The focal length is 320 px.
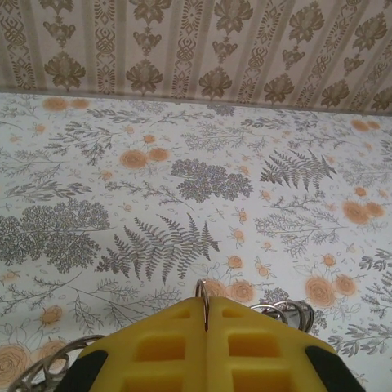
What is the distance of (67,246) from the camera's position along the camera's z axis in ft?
1.26

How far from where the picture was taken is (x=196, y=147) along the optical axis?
1.781 ft

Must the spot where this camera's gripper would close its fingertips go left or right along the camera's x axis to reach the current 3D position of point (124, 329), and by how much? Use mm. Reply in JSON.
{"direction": "left", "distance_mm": 19}

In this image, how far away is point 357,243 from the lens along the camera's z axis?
47.3cm

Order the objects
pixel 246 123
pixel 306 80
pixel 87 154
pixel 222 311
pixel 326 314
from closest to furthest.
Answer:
pixel 222 311
pixel 326 314
pixel 87 154
pixel 246 123
pixel 306 80

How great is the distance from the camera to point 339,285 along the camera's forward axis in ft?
1.38

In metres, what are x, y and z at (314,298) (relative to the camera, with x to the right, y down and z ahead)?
(0.152, 0.131, 0.403)

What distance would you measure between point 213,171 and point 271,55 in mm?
281

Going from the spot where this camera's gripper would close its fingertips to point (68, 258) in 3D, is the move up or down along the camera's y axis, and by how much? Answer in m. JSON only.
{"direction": "down", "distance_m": 0.039}

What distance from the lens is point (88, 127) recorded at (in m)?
0.53

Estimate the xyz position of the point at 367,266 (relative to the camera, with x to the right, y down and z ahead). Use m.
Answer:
(0.246, 0.101, 0.449)

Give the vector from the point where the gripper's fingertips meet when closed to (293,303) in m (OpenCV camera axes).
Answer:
(0.116, 0.096, 0.291)

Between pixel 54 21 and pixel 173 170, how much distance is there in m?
0.31

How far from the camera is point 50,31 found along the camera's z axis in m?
0.52

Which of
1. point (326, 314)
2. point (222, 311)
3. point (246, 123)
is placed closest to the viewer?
point (222, 311)

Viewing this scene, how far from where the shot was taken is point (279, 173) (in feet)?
1.77

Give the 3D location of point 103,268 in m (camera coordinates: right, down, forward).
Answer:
(-0.109, 0.086, 0.377)

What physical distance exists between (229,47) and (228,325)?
1.978 ft

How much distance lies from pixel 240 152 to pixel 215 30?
0.22 meters

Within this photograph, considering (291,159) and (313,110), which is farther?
(313,110)

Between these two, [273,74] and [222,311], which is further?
[273,74]

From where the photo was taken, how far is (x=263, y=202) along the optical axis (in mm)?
492

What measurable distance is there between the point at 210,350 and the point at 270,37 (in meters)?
0.63

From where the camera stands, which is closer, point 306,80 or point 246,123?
point 246,123

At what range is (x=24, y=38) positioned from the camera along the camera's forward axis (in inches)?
20.54

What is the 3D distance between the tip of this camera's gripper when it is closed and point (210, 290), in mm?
302
